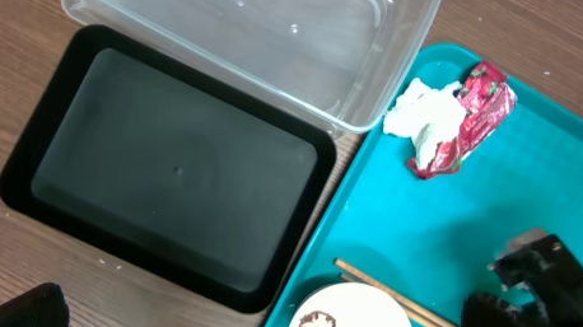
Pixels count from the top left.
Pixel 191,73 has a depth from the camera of 0.407 meters.
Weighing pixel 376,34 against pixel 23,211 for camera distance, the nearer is pixel 23,211.
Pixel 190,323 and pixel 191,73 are 0.248 meters apart.
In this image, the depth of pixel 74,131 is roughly 0.394 meters.
